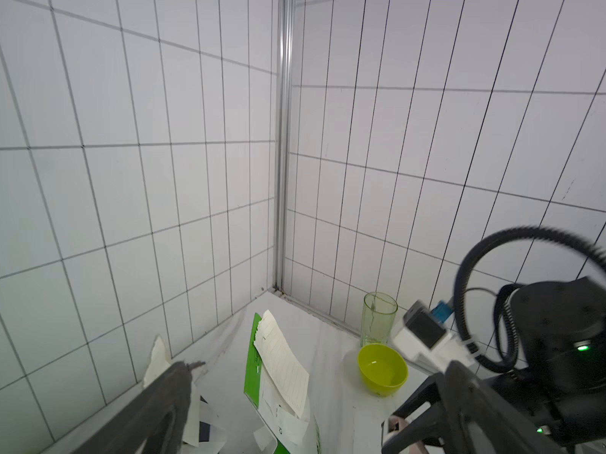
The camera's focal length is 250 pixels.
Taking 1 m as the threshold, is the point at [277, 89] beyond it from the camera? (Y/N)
N
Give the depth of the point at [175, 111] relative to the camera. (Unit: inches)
19.7 in
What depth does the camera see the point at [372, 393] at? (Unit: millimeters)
550 mm
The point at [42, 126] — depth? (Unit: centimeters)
36.0 cm
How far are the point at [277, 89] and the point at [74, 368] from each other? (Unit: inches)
28.2 in
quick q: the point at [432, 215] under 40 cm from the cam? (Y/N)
N
